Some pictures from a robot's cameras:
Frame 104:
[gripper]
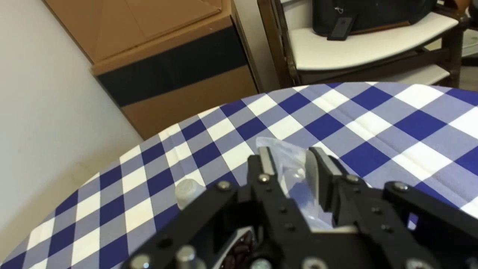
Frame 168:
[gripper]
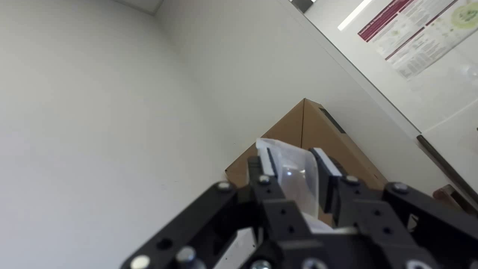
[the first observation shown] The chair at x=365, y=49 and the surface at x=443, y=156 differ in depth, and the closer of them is the surface at x=443, y=156.
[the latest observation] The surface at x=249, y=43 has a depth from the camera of 145.6 centimetres.
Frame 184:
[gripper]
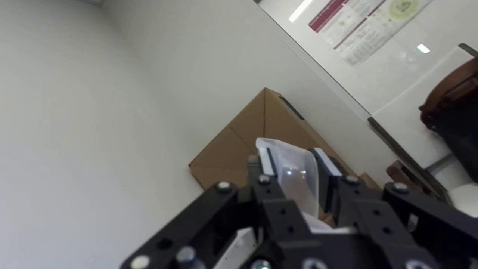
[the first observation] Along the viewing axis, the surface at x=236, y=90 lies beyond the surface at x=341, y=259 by 102.0 centimetres.
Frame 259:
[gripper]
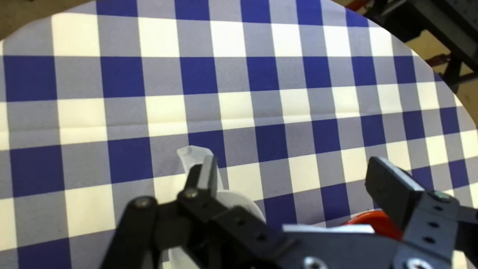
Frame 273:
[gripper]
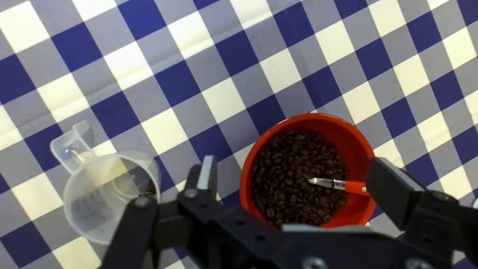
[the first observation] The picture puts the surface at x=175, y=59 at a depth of 100.6 centimetres.
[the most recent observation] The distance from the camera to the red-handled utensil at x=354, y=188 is 33.2 centimetres.
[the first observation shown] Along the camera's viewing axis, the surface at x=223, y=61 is 101.9 centimetres out.
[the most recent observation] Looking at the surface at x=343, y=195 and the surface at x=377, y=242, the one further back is the surface at x=343, y=195.
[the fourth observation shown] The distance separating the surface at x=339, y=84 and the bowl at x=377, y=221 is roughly 18.3 centimetres.
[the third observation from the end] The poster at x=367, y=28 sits 199.3 centimetres from the camera.
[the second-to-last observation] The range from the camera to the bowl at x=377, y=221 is 32.8 centimetres.
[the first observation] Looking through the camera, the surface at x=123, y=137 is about 111.4 centimetres away.
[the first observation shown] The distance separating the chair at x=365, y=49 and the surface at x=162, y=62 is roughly 70.2 centimetres.
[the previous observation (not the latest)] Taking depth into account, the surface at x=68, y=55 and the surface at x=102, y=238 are 18.7 centimetres apart.
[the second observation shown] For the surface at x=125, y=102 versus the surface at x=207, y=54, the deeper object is the surface at x=207, y=54.
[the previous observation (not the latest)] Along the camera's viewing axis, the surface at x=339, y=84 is 37.9 centimetres out.
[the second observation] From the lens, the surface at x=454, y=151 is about 106.7 centimetres away.
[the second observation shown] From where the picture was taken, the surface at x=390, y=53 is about 206.7 centimetres away.
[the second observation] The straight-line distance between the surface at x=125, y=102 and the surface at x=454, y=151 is 134.0 centimetres.
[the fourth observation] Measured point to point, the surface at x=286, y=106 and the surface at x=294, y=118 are 1.8 centimetres apart.
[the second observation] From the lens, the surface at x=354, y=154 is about 96.7 centimetres away.
